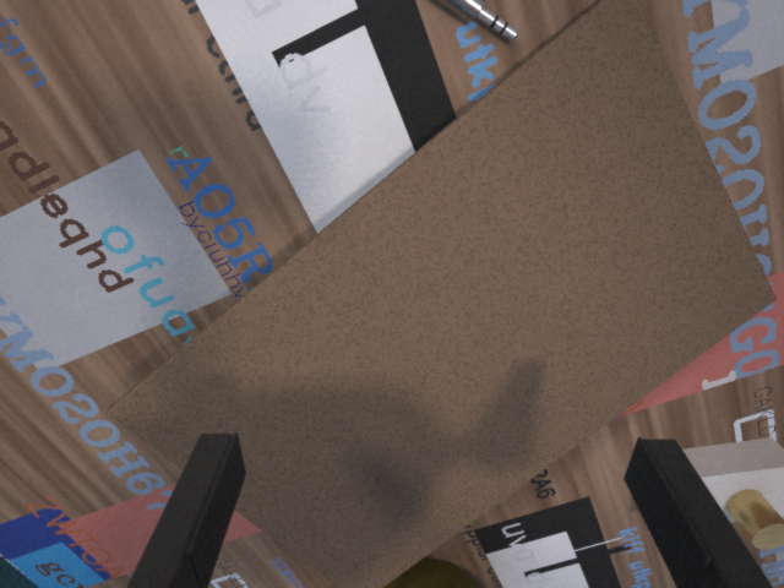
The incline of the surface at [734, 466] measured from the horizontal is 90 deg.
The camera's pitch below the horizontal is 64 deg.
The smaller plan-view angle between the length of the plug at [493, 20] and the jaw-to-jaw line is 30 deg.
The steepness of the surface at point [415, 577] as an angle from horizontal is 62 deg.
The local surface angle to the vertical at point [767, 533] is 89 deg.
